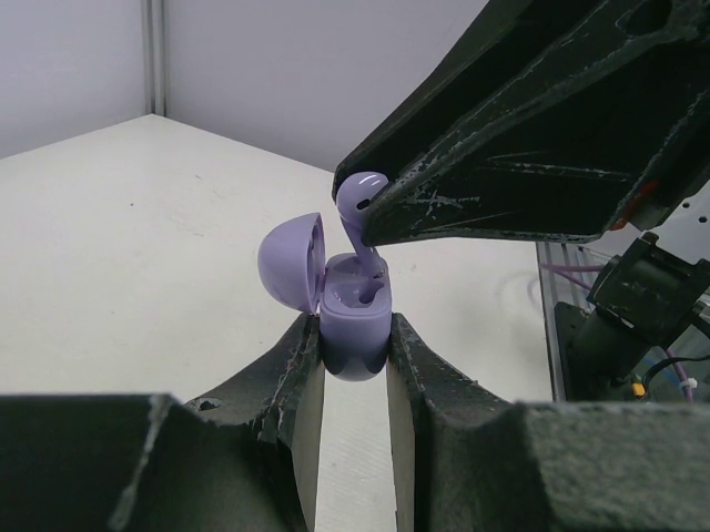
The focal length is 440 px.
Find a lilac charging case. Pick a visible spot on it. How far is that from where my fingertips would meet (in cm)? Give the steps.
Where the fingertips would meet: pixel (355, 323), depth ≈ 14.9 cm
Lilac charging case: pixel (353, 298), depth ≈ 12.0 cm
Ahead = object depth - fingertip depth = 12.0 - 14.9 = -2.9 cm
Right of the fingertips ≈ -0.1 cm
Down from the fingertips ≈ -1.0 cm
Total distance = √(ahead² + right² + down²) = √((-2.9)² + (-0.1)² + (-1.0)²) = 3.1 cm
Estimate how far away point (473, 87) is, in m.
0.12
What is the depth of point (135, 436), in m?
0.03
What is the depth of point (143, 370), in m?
0.34
